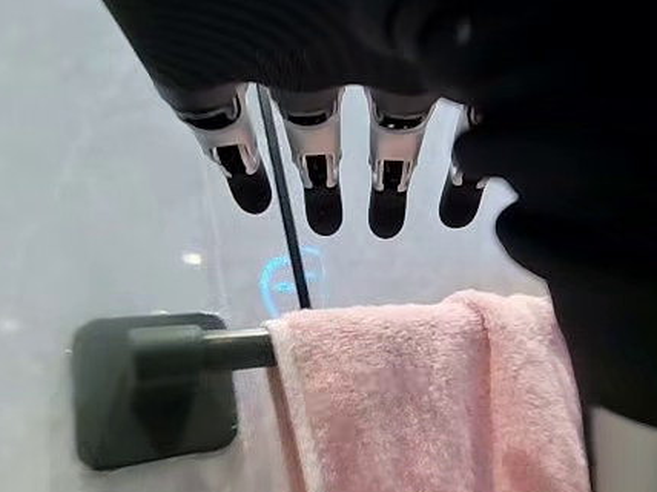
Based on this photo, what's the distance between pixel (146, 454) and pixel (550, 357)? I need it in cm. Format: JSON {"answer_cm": 20.4}
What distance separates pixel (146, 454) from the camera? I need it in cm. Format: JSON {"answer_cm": 21.1}
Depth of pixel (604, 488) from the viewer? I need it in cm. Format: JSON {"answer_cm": 7.1}
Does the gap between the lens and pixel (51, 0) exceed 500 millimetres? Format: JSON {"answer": false}
